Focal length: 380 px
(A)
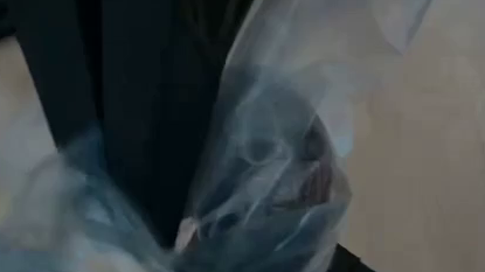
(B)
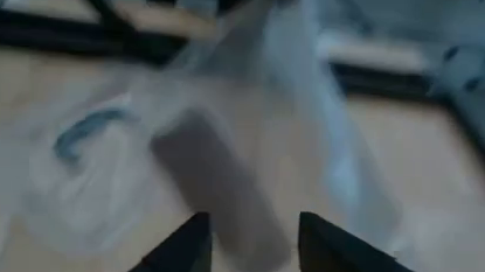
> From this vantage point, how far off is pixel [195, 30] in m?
0.637
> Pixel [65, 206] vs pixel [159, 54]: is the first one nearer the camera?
Yes
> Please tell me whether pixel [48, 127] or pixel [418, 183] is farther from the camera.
pixel [418, 183]
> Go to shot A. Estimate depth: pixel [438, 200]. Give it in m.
0.260
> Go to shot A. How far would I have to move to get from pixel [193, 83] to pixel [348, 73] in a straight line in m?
0.285
